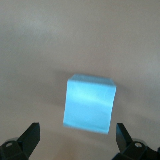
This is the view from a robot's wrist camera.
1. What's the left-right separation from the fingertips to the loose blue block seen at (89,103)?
Right: 0.6 inches.
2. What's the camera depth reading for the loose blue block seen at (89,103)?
Around 6.2 inches.
